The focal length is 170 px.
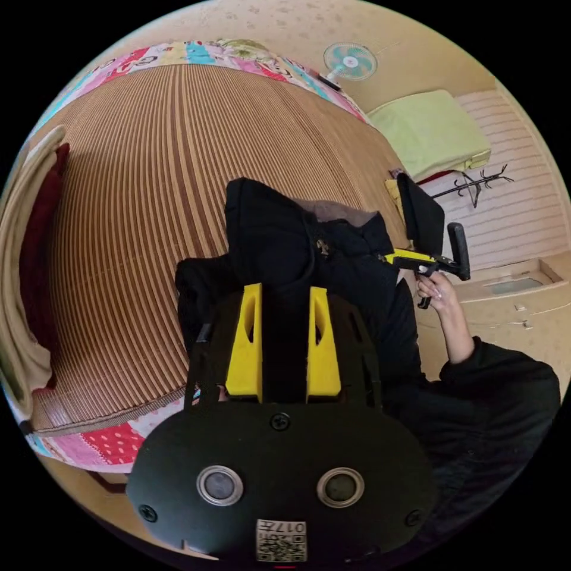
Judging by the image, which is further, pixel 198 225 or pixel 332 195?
pixel 332 195

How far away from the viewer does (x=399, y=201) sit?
0.507 metres

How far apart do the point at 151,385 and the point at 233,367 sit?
0.144 metres

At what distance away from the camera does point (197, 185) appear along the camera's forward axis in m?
0.169

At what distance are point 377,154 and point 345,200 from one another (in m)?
0.538

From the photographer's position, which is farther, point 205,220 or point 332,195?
point 332,195

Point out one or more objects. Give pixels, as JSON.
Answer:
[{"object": "fan", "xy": [350, 61]}, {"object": "bamboo mat", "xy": [148, 178]}, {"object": "black pants", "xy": [280, 238]}, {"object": "coat stand", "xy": [475, 184]}]

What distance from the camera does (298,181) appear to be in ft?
0.858

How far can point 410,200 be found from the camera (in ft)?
1.530

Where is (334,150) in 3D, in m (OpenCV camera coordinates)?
(0.126, -0.392, 0.354)

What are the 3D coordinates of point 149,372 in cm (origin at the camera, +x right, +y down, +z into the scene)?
(-14.1, 8.1, 12.2)

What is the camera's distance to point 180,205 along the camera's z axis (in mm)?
157

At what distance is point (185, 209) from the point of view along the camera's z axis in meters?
0.160

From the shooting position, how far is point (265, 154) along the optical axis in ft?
0.759

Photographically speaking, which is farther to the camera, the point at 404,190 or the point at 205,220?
the point at 404,190

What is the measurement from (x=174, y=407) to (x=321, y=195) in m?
0.401

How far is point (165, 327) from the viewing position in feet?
0.458

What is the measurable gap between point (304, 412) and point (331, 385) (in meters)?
0.020
